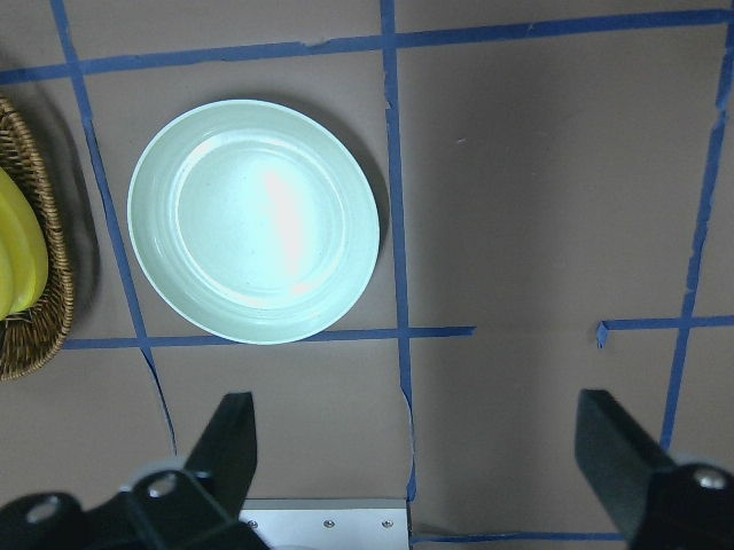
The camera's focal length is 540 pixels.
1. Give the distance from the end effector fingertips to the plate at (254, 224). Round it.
30 cm.
